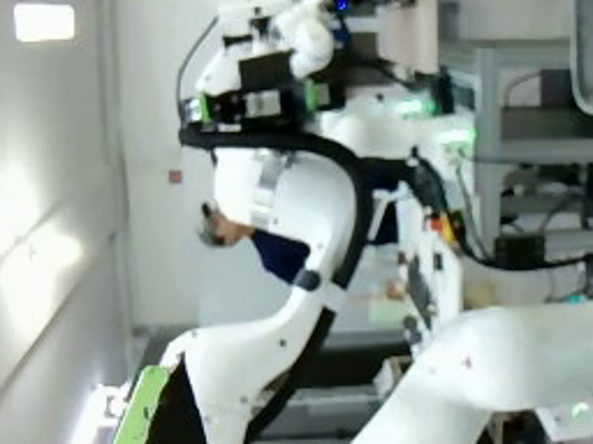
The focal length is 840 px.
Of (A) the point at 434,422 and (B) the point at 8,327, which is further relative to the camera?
(B) the point at 8,327

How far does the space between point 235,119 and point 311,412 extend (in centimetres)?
515.0

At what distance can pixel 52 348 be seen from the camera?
414.9 cm

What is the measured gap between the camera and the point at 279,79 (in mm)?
816

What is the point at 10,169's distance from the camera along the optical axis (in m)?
3.698

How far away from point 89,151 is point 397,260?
2299mm

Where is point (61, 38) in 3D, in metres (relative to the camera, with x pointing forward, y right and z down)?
(4.528, -1.323, -0.994)

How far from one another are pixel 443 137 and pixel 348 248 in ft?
5.075

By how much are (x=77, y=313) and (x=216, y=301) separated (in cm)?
159.3

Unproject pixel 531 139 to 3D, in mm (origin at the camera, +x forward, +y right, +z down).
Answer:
(2285, 650, -224)

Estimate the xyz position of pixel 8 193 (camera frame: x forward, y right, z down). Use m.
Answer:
(3.652, -1.291, -0.110)

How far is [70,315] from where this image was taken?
4.506m

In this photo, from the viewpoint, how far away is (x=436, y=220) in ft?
8.607

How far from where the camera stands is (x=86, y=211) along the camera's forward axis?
4.914m

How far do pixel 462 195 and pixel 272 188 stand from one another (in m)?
1.572

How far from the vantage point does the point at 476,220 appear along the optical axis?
2.396 metres

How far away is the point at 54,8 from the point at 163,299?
93.38 inches

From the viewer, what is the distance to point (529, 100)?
264.4cm

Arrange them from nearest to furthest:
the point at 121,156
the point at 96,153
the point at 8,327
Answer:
the point at 8,327
the point at 96,153
the point at 121,156

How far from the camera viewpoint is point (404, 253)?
3248mm

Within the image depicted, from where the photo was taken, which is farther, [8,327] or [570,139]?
[8,327]

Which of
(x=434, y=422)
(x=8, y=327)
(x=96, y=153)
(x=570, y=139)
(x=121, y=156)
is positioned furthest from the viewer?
(x=121, y=156)
